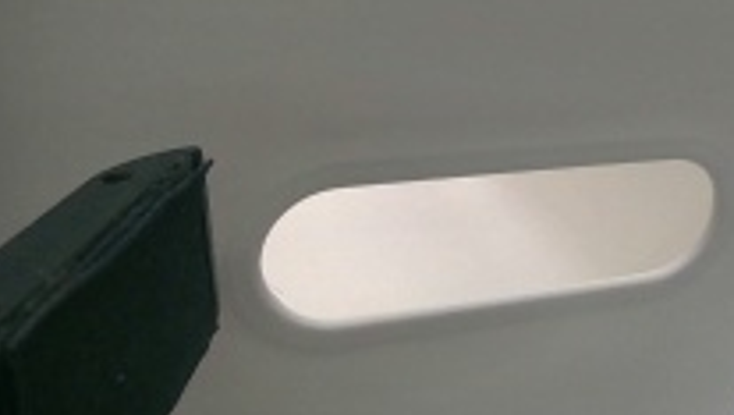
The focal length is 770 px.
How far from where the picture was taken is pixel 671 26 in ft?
0.399

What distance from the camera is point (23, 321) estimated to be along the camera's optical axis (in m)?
0.061

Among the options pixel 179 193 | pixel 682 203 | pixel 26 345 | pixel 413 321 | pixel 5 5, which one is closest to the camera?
pixel 26 345

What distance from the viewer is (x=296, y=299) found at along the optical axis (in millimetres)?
290

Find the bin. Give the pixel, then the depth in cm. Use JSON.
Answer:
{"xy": [406, 168], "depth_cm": 12.4}

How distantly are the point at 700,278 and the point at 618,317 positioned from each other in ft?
0.063

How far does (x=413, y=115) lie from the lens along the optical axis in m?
0.120

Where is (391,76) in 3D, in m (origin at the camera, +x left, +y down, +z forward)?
(-0.004, -0.020, 0.116)

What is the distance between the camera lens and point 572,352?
153mm

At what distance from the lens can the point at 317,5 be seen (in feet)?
0.356

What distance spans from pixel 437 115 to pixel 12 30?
2.37 inches

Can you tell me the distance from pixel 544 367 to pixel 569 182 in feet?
0.530

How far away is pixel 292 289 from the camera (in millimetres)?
296

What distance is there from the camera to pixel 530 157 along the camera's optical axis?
128mm

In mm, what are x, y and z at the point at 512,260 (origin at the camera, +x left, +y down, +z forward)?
(-59, 21, 308)

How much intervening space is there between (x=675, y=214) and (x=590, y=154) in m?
0.111

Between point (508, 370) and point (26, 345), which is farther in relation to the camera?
point (508, 370)

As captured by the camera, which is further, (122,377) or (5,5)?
(5,5)
